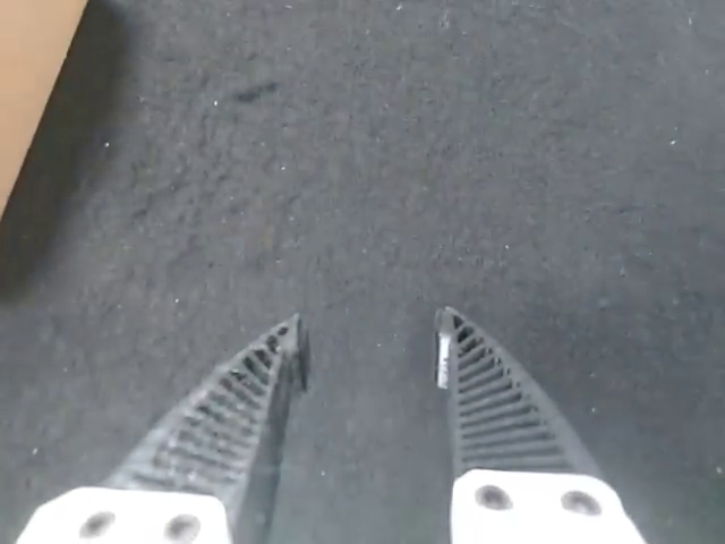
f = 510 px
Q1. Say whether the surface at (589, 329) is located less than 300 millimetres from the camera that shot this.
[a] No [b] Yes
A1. [b] Yes

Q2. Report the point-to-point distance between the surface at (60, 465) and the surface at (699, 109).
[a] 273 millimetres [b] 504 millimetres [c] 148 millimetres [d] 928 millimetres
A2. [a] 273 millimetres

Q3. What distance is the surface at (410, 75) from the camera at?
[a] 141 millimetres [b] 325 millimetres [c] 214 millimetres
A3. [c] 214 millimetres

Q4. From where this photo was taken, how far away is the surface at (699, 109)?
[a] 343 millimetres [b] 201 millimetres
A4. [b] 201 millimetres

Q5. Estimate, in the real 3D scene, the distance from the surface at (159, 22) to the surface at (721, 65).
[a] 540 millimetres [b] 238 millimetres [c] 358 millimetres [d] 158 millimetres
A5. [b] 238 millimetres

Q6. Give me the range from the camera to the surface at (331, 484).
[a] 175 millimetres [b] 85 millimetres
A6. [a] 175 millimetres

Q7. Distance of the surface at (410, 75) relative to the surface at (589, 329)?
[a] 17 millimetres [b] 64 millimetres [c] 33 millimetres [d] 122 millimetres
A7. [d] 122 millimetres

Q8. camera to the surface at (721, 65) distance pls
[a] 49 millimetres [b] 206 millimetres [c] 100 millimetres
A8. [b] 206 millimetres

